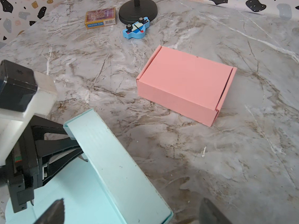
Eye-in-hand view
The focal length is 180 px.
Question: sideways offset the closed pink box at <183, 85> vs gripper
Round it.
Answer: 0.10 meters right

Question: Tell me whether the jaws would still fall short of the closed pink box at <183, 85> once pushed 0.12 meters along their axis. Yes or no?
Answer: Yes

